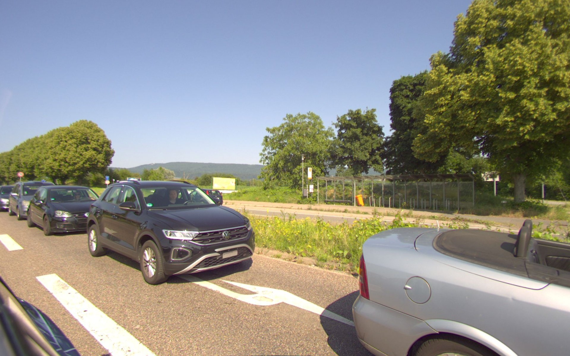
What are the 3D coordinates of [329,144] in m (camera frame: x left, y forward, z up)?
(-5.33, 32.41, 3.52)

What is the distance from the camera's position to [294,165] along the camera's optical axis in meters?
35.1

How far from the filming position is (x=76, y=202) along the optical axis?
370 inches

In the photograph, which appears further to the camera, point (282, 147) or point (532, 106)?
point (282, 147)

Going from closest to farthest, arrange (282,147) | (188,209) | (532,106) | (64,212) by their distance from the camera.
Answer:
(188,209) < (64,212) < (532,106) < (282,147)

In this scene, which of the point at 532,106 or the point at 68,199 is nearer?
the point at 68,199

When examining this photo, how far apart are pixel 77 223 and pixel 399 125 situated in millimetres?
28663

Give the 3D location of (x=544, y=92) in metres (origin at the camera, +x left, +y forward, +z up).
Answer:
(-12.38, 13.88, 3.84)

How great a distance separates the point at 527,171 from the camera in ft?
59.6

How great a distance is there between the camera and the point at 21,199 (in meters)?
12.4

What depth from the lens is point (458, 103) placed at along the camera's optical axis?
18.0 m

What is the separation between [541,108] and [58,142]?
269 ft

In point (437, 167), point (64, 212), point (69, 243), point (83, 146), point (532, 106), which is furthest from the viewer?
point (83, 146)

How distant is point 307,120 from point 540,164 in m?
22.0

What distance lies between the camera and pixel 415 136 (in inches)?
965

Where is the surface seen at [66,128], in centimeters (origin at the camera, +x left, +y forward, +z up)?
(5132, 7097, 1126)

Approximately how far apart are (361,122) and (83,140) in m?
65.1

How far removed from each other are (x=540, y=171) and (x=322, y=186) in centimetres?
1864

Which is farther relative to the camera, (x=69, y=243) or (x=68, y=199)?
(x=68, y=199)

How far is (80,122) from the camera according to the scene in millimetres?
72628

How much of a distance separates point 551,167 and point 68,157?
77911 millimetres

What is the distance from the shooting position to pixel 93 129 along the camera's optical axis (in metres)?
71.5

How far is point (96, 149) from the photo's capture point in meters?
69.3
